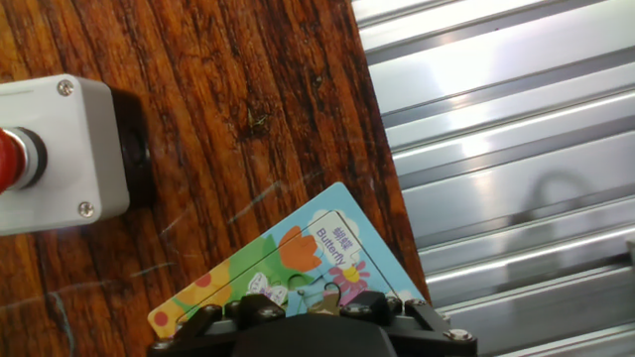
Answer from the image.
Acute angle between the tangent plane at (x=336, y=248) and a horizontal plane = 1 degree
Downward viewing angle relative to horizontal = 86 degrees
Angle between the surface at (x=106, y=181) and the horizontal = 89 degrees
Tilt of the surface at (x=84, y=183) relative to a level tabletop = 3 degrees
